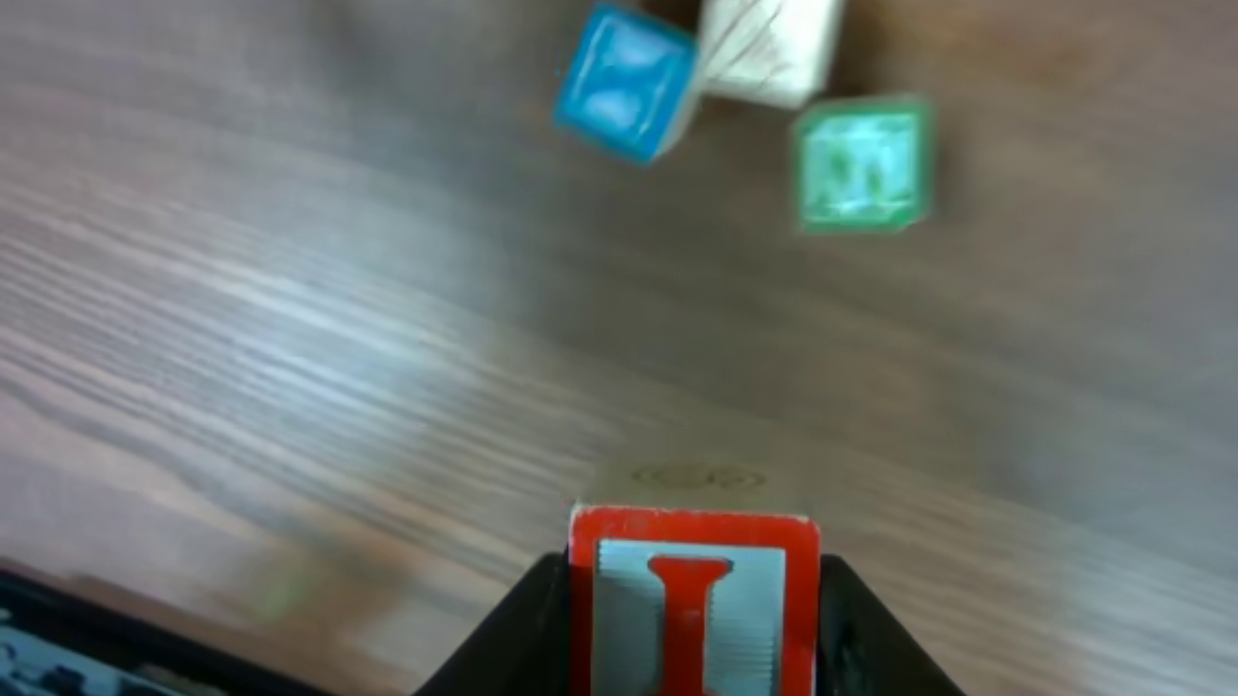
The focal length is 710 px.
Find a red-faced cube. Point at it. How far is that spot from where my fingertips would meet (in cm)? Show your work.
Where the fingertips would meet: pixel (691, 589), depth ~ 9.5 cm
Red-faced cube: pixel (692, 578), depth ~ 8.2 cm
Ahead = object depth - fingertip depth = 8.2 - 9.5 = -1.3 cm
Right of the fingertips ~ 0.0 cm
Down from the fingertips ~ -0.6 cm
Total distance = sqrt(ahead**2 + right**2 + down**2) = sqrt((-1.3)**2 + 0.0**2 + (-0.6)**2) = 1.4 cm
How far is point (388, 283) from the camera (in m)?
0.253
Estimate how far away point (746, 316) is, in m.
0.231
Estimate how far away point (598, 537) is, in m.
0.083
